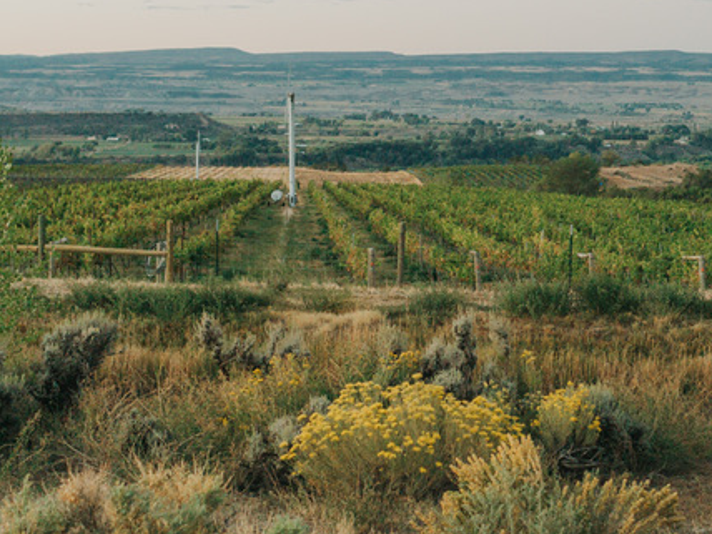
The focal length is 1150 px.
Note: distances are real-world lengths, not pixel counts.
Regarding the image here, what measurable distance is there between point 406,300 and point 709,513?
10.6m

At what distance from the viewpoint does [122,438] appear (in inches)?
397

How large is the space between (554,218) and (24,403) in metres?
41.6

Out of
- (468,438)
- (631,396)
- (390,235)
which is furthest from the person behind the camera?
(390,235)

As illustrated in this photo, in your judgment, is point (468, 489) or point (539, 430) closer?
point (468, 489)

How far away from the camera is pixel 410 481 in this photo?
345 inches

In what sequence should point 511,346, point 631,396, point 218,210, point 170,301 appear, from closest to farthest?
point 631,396
point 511,346
point 170,301
point 218,210

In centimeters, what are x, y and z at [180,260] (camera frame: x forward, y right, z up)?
(3705, -522, 27)

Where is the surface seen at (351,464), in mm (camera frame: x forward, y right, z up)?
(8701, -2, -1428)

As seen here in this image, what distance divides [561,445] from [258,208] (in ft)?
205

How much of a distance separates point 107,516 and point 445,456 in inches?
145

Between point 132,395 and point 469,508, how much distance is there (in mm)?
6226

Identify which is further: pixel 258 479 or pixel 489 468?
pixel 258 479

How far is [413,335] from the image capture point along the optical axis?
15.8m

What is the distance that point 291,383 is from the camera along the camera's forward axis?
1146cm

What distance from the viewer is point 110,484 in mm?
7433

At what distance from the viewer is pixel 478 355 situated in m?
12.1

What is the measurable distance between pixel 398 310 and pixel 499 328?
11.3ft

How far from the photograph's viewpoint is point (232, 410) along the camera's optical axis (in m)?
10.9

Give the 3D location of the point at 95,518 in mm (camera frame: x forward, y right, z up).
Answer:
(5827, -1175, -1154)

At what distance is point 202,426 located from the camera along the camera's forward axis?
1070 cm

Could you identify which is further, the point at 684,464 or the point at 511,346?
the point at 511,346

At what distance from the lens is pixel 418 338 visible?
15.8 meters
